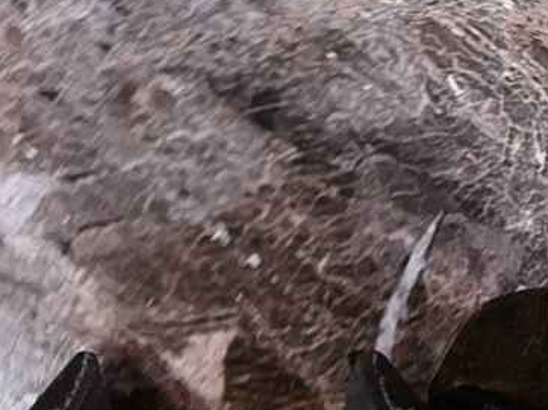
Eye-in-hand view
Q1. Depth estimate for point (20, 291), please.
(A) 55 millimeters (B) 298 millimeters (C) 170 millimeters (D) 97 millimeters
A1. D

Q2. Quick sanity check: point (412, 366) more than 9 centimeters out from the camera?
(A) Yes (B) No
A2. A

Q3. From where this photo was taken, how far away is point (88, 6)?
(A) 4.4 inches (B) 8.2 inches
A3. A

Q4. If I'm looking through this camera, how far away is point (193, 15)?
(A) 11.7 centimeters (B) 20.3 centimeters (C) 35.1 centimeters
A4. A

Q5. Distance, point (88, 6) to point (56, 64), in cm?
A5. 1.7 centimeters

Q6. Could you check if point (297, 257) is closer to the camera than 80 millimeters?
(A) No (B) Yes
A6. A

